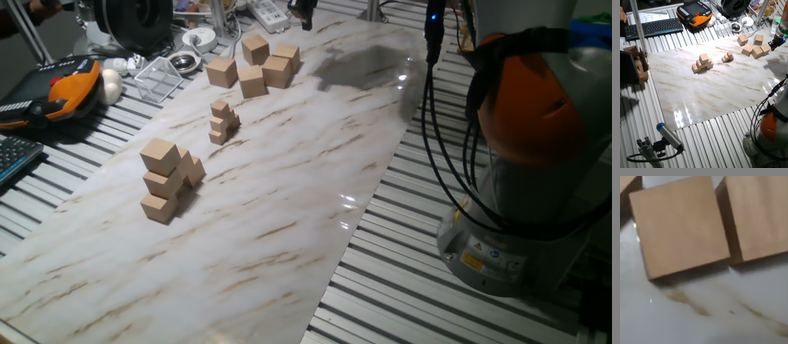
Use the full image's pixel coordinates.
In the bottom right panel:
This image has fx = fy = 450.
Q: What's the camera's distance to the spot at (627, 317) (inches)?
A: About 14.0 in from the camera.
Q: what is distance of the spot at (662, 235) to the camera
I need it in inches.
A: The camera is 12.0 in from the spot at (662, 235).
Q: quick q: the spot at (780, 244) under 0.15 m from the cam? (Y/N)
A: N.
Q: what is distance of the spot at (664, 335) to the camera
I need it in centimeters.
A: The camera is 35.9 cm from the spot at (664, 335).
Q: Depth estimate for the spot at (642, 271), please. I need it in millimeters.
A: Looks like 360 mm.
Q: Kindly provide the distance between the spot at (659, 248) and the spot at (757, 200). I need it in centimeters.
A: It's about 7.5 cm.
